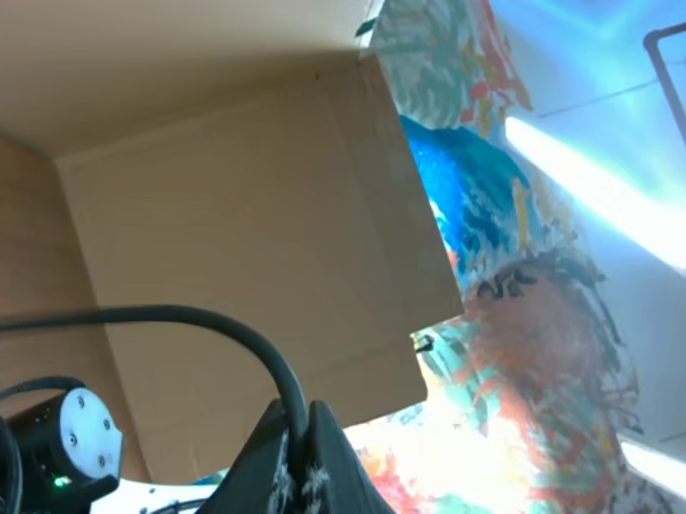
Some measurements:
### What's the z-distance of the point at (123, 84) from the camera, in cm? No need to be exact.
Approximately 81 cm

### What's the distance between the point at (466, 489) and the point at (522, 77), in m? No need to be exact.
Approximately 2.00 m

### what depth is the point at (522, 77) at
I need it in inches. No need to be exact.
Approximately 92 in

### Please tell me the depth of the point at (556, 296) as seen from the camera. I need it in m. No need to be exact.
Approximately 2.35 m

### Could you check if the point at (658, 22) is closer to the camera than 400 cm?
Yep

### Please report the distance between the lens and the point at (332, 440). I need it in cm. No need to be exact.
Approximately 7 cm

